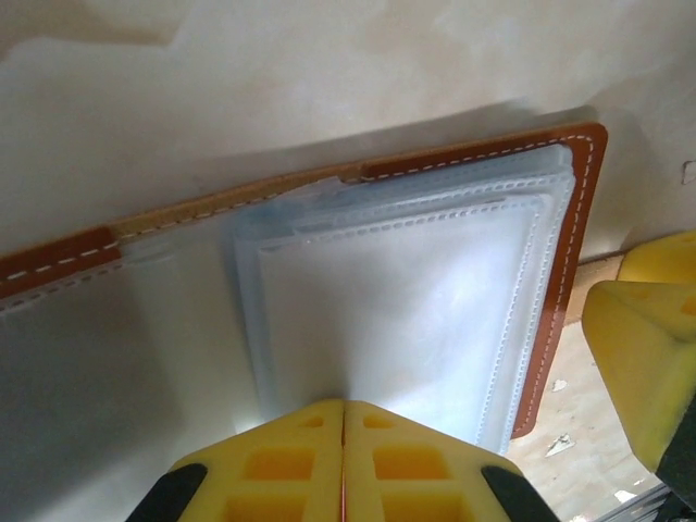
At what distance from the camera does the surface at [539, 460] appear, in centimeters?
17.5 centimeters
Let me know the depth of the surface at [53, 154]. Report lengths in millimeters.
61 millimeters
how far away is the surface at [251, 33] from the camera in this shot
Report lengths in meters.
0.063 meters
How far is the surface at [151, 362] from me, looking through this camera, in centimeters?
7.8 centimeters
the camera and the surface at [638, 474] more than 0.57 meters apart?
no
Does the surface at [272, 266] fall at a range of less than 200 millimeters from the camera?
yes
